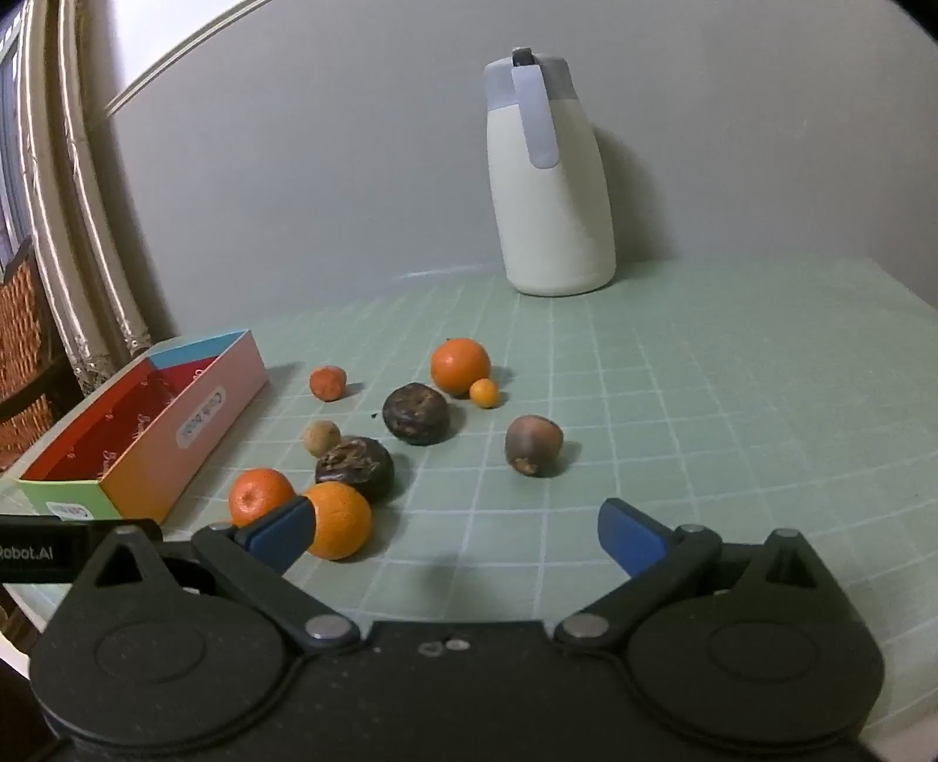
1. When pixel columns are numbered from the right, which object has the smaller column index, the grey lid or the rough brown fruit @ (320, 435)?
the grey lid
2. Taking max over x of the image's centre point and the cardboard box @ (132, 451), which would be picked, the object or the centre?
the centre
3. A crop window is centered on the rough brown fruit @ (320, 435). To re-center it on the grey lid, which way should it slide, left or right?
right
